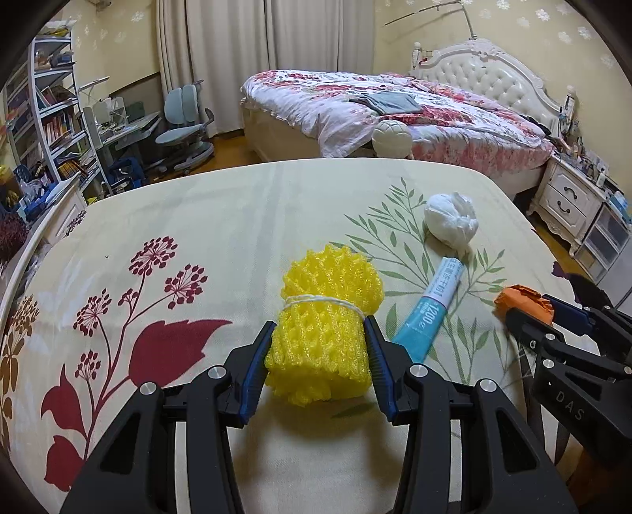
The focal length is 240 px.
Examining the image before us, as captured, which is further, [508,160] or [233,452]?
[508,160]

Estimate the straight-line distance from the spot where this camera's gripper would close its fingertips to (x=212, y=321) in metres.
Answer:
0.072

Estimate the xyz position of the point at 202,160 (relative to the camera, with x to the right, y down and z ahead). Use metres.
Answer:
(-1.035, -0.939, 1.853)

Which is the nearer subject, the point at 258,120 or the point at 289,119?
the point at 289,119

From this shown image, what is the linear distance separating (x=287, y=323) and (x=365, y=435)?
73 millimetres

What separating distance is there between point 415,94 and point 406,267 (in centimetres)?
119.8

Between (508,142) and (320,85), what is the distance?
0.940 m

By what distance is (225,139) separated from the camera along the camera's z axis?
91.47 inches

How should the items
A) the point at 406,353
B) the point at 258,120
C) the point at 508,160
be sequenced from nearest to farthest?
1. the point at 406,353
2. the point at 508,160
3. the point at 258,120

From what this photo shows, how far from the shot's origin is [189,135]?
1680 millimetres

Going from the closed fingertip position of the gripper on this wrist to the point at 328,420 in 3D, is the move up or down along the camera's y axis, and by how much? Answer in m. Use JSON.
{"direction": "down", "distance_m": 0.046}

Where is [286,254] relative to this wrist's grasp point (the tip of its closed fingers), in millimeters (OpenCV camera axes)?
(-24, -43, 59)

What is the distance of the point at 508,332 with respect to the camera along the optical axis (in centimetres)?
13.2

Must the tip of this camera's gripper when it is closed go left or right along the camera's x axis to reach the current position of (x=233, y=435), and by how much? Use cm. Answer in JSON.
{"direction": "left", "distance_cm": 4.5}

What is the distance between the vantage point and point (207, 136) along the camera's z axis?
7.228 ft

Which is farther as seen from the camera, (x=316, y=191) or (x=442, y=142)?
(x=442, y=142)

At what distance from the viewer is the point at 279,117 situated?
0.850 m

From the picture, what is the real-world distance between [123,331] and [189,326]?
64 mm

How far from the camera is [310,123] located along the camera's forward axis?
0.603 meters

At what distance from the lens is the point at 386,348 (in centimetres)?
8.8

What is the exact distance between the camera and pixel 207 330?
0.473 ft

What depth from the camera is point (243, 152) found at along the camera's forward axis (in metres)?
2.013

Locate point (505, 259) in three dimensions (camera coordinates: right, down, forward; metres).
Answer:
(0.181, -0.005, 0.182)

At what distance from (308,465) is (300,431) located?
2.0 cm

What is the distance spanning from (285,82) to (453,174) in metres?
1.429

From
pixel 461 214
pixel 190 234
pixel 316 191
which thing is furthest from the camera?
pixel 316 191

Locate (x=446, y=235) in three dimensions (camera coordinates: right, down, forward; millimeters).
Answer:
(106, -25, 178)
